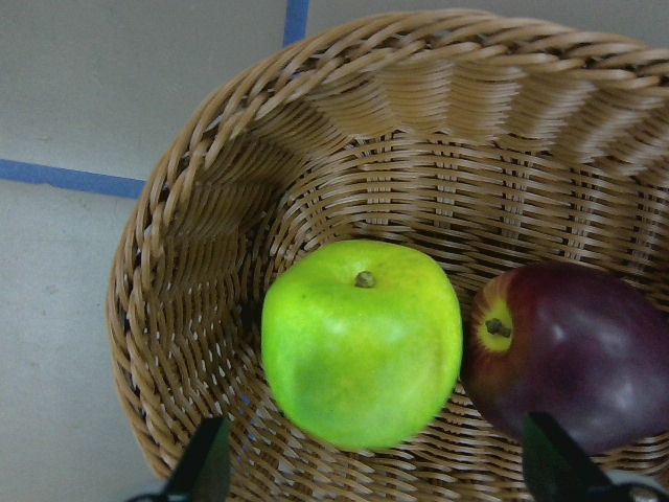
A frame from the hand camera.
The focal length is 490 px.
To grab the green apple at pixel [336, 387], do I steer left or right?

left

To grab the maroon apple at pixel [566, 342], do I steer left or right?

right

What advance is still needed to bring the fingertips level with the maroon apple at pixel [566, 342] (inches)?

1.1

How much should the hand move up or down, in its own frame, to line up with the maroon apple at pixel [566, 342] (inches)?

0.8 up

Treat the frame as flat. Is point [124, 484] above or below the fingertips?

Below

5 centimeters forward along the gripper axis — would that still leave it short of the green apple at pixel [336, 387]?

No

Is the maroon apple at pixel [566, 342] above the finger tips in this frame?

Yes

